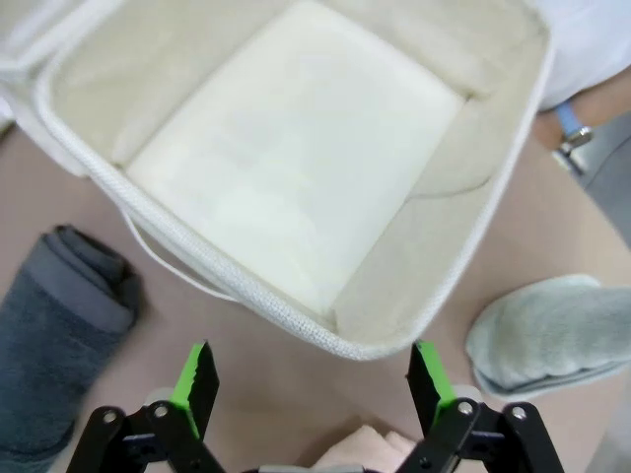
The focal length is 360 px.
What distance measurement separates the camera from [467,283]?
28.8 centimetres

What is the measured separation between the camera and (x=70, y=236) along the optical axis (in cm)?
18.7

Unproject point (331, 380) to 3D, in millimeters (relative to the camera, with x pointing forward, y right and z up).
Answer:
(255, 12, -103)

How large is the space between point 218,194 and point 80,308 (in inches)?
5.24

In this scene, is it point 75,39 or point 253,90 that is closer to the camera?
point 75,39

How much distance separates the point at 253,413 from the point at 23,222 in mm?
250

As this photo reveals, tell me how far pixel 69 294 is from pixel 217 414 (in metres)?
0.14

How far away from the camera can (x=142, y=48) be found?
0.18 meters

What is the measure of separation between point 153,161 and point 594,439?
54.9 cm

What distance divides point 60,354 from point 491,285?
0.34 m

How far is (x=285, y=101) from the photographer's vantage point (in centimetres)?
28.9

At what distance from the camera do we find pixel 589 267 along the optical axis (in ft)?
1.05

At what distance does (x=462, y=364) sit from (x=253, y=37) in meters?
0.35

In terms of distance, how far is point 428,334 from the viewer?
27.4 centimetres

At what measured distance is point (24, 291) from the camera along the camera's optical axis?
0.529 ft

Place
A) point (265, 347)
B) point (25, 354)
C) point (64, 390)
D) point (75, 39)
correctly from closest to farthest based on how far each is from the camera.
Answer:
point (75, 39) → point (25, 354) → point (64, 390) → point (265, 347)

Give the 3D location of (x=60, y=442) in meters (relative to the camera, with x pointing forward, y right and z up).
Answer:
(0.178, -0.181, -0.141)

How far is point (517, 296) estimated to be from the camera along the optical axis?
25.8 cm

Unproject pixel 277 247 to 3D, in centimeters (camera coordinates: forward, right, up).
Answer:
(26.5, -2.9, -0.3)

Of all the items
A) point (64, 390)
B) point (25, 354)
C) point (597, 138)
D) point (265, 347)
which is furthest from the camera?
point (597, 138)

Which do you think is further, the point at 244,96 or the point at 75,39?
the point at 244,96

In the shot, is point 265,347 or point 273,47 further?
point 273,47

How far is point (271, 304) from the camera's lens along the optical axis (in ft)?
0.42
